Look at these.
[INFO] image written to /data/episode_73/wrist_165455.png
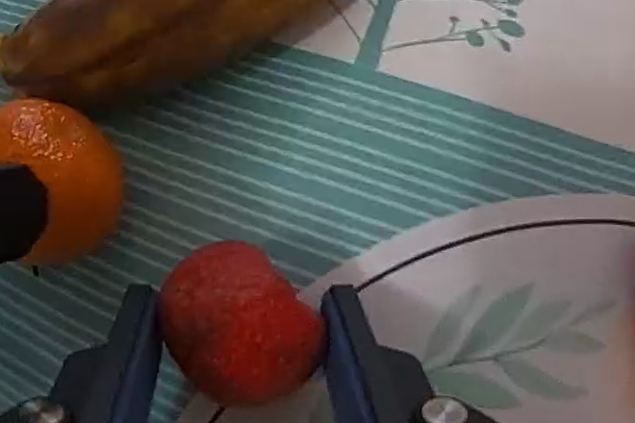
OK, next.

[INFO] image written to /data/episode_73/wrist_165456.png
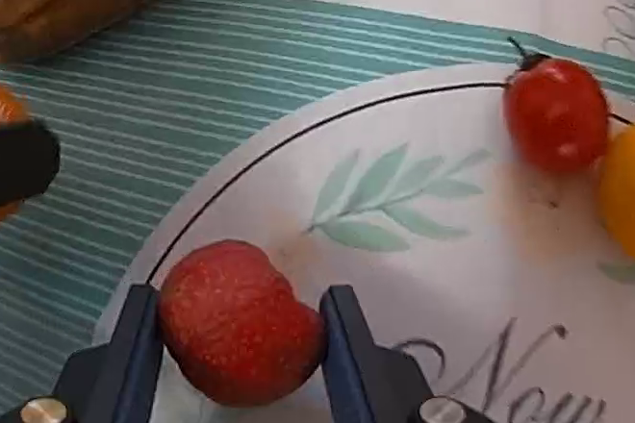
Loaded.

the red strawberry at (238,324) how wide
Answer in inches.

1.3 in.

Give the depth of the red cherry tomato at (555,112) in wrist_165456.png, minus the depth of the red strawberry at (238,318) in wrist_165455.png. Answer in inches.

0.9 in.

